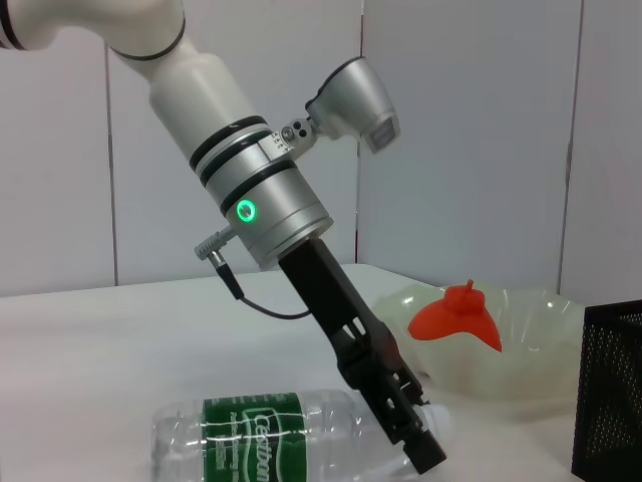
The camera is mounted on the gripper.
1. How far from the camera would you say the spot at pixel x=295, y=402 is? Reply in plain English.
Roughly 354mm.
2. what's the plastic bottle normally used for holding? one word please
drinks
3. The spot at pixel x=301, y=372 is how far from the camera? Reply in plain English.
The spot at pixel x=301, y=372 sits about 567mm away.
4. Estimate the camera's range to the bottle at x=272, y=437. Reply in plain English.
Depth: 334mm.
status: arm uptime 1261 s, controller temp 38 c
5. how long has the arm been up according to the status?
the arm has been up for 1261 s.
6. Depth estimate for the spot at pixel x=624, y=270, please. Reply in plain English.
The spot at pixel x=624, y=270 sits about 673mm away.
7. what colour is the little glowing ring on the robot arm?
bright green
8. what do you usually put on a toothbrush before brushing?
a bit of toothpaste
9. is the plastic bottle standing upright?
no, it's lying on its side.
